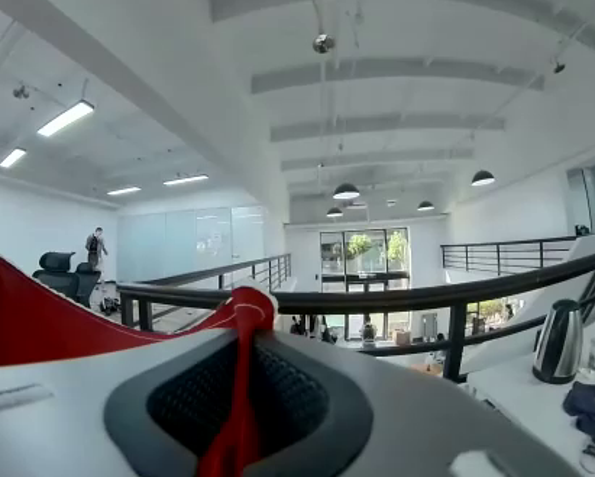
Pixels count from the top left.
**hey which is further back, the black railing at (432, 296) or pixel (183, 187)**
pixel (183, 187)

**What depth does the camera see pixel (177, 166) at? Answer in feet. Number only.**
16.6

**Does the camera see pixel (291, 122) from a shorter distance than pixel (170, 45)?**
No.

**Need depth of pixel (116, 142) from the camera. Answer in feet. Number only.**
11.6

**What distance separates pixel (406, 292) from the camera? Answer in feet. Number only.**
2.6

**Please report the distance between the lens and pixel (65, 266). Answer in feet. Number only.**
3.3

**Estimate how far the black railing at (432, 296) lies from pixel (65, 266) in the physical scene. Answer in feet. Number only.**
7.0

